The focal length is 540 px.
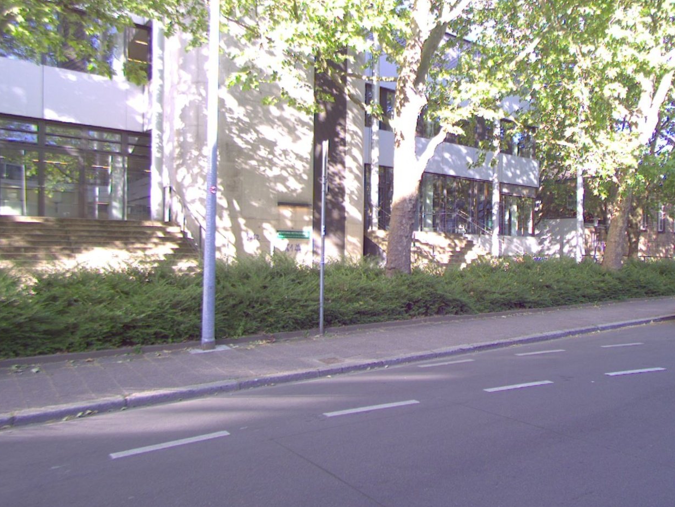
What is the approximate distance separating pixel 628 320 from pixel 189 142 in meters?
13.2

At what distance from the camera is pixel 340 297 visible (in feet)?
33.3

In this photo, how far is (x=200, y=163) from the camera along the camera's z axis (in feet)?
55.9

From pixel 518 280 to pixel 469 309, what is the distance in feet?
7.23

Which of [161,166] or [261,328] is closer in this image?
[261,328]

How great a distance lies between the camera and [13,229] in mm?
14248

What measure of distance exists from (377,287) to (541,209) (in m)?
35.7

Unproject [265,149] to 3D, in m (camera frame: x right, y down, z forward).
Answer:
(-2.27, -3.19, 17.74)

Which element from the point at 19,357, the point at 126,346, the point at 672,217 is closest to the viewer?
the point at 19,357

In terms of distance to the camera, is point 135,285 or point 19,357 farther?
point 135,285

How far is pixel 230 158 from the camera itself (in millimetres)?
17160

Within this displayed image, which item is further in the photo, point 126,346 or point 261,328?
point 261,328

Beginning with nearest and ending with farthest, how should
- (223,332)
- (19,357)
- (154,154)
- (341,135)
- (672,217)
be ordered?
1. (19,357)
2. (223,332)
3. (154,154)
4. (341,135)
5. (672,217)

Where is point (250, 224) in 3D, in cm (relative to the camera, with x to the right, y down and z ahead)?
(-270, -88, 1750)

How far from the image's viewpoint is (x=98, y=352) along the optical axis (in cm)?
761

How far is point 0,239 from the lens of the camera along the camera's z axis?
1354 cm

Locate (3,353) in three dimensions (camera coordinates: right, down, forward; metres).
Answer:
(-4.08, 1.18, 7.17)

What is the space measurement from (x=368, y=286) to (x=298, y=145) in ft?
29.5

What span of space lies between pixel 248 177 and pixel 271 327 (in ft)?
30.0

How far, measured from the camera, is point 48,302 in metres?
8.48

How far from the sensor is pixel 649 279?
53.6 feet

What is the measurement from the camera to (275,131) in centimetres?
1794

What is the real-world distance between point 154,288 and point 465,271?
7.91m
